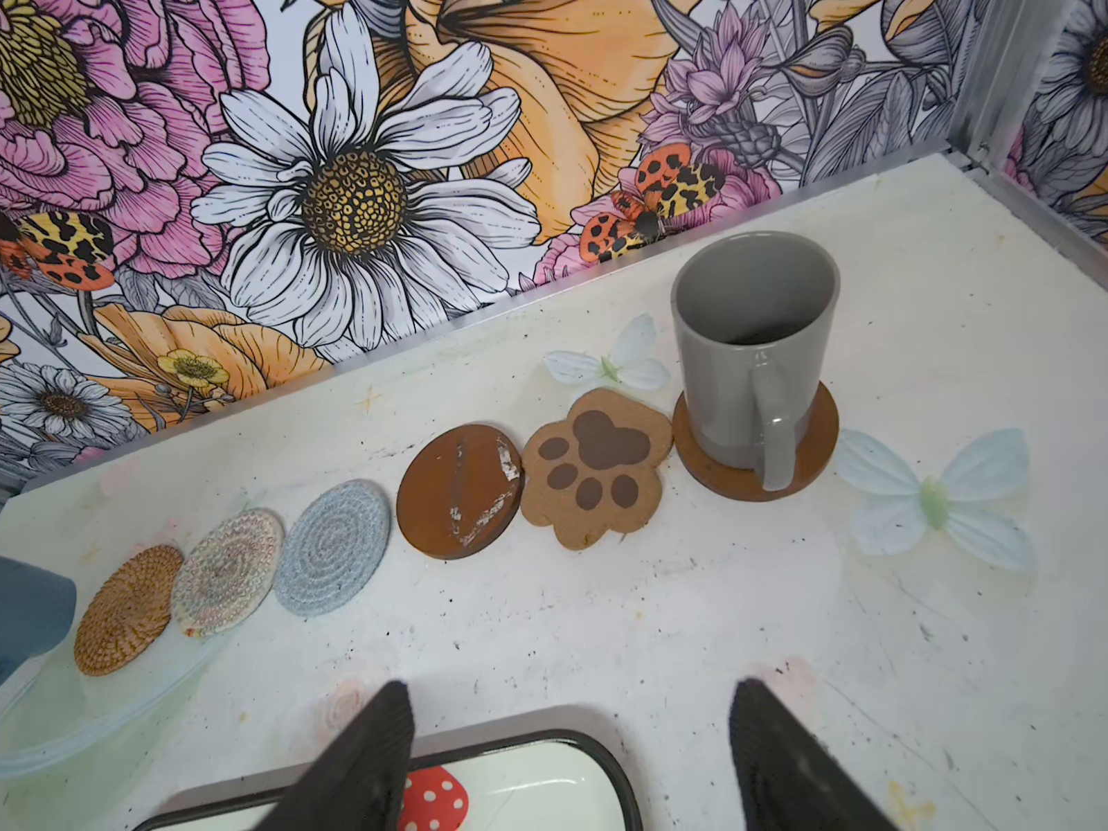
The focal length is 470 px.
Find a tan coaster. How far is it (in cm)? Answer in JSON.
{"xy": [127, 610], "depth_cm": 42.4}
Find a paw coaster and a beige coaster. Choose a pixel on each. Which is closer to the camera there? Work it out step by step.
Paw coaster: pixel (591, 468), depth ≈ 35.4 cm
Beige coaster: pixel (228, 572), depth ≈ 40.9 cm
Depths: 35.4 < 40.9
Closer: paw coaster
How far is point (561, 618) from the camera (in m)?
0.31
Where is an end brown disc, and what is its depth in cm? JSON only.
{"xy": [717, 478], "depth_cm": 31.9}
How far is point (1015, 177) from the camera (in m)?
0.44
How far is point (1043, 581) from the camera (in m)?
0.25
